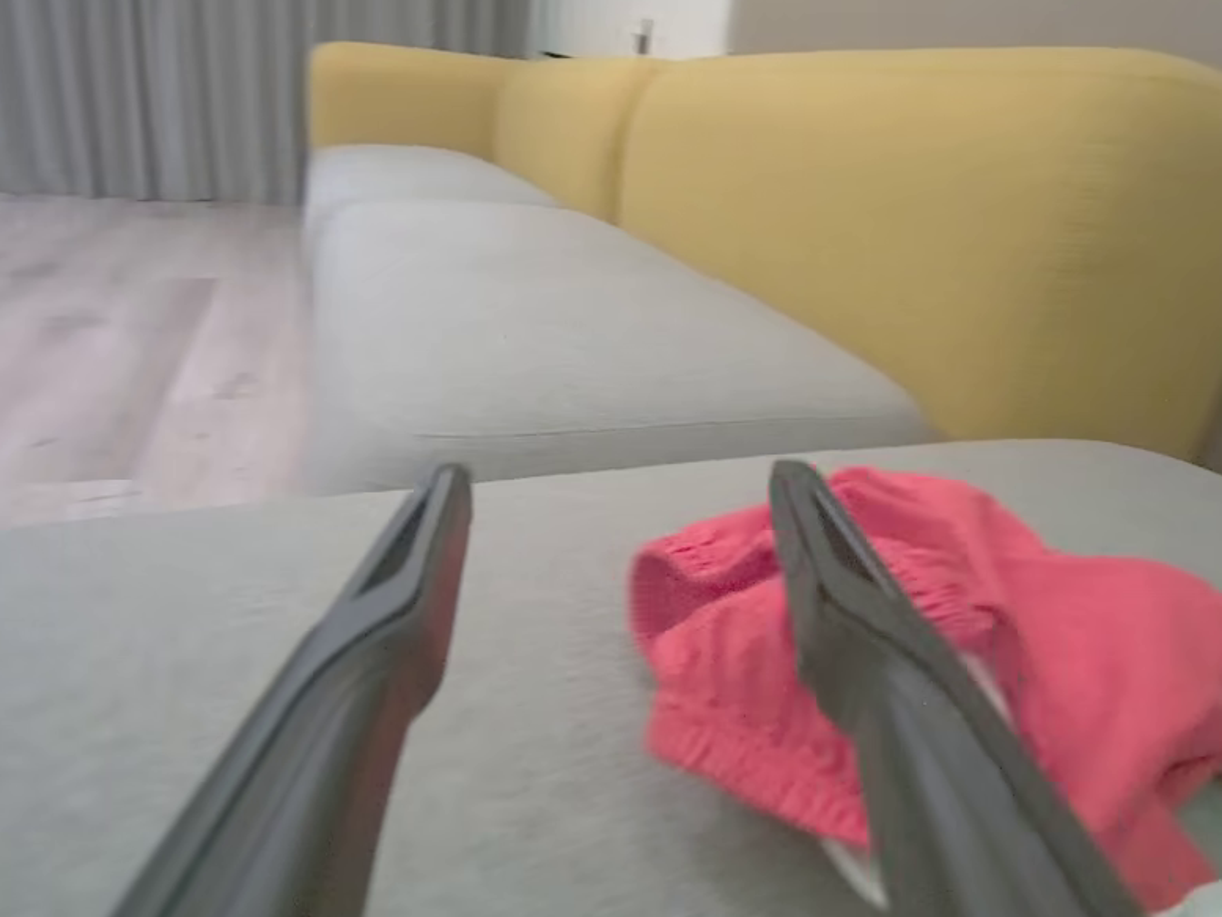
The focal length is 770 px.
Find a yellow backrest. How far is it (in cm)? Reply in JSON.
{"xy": [996, 208], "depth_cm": 74.4}
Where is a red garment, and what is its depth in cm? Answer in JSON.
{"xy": [1114, 645], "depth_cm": 23.5}
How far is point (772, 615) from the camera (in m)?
0.215
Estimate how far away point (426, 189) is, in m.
1.634
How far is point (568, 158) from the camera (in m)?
1.909
